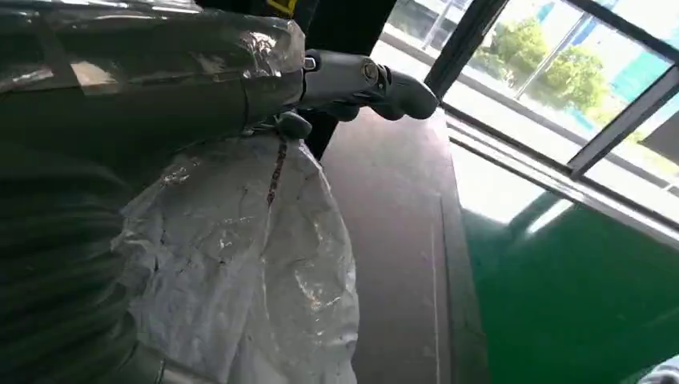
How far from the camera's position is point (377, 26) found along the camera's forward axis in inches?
9.93

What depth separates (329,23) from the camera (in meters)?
0.26

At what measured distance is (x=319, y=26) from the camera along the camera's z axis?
258mm
